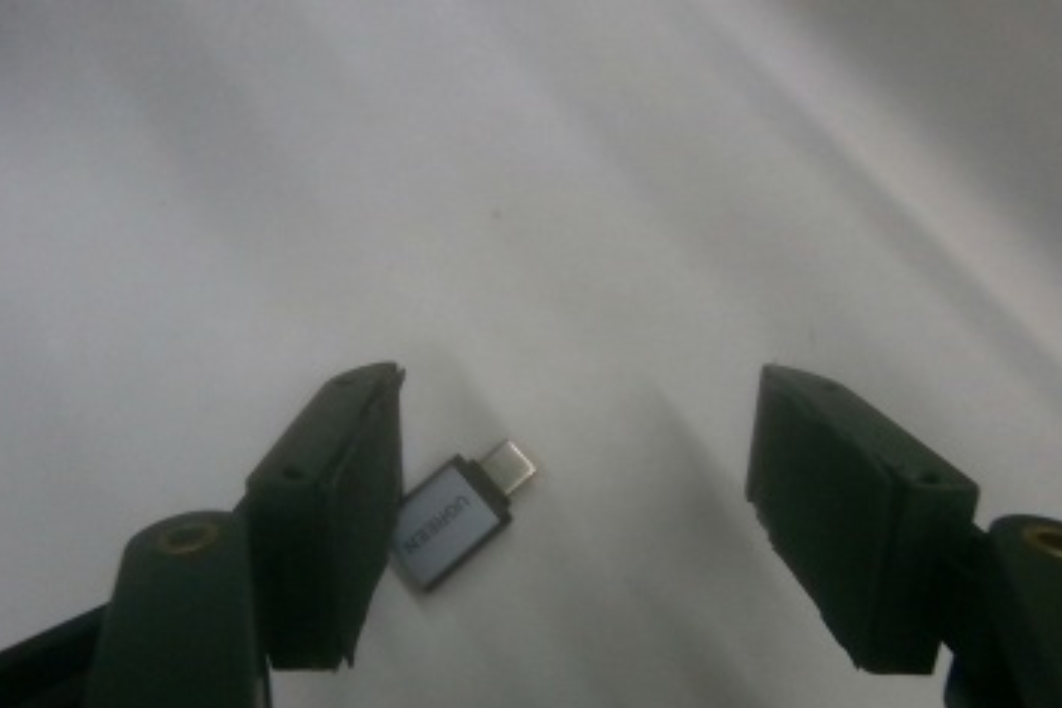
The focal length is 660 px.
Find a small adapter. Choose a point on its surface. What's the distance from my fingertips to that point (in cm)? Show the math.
Where the fingertips would meet: at (568, 401), depth ≈ 11.2 cm
Small adapter: at (452, 518), depth ≈ 10.7 cm
Ahead = object depth - fingertip depth = 10.7 - 11.2 = -0.5 cm
Right of the fingertips ≈ -1.9 cm
Down from the fingertips ≈ 1.9 cm
Straight-line distance = sqrt(ahead^2 + right^2 + down^2) = sqrt((-0.5)^2 + (-1.9)^2 + 1.9^2) = 2.7 cm
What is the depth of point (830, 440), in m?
0.077
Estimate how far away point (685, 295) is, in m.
0.130
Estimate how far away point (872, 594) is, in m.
0.068
